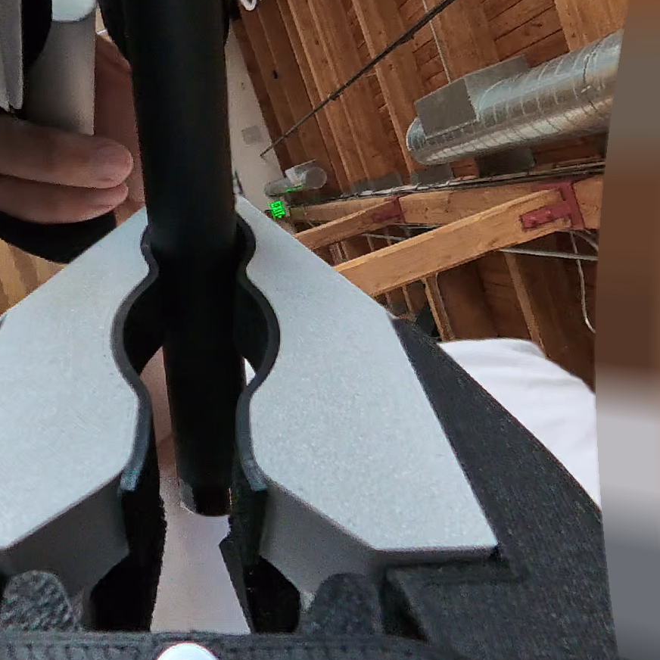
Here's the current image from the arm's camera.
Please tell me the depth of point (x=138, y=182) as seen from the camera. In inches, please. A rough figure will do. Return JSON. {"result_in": 9}
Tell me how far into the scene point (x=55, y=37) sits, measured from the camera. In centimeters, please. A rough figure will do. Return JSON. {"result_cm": 16}
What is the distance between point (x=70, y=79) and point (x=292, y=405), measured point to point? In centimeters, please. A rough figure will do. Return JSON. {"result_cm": 14}
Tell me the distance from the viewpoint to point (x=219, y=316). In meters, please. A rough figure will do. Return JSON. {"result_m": 0.11}
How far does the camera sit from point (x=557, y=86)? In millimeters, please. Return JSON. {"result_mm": 2630}
